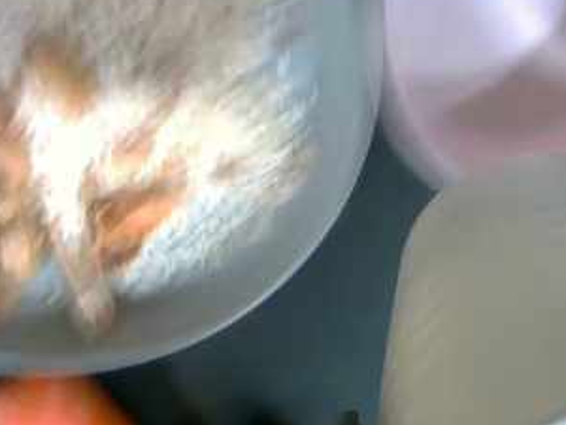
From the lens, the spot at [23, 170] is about 18.5 centimeters away.
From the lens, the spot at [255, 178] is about 21.1 centimeters away.
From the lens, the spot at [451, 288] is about 9.5 centimeters away.
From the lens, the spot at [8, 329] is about 21.2 centimeters away.
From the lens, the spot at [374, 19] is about 18.3 centimeters away.
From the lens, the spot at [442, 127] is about 20.0 centimeters away.
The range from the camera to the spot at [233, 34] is 19.2 centimeters.
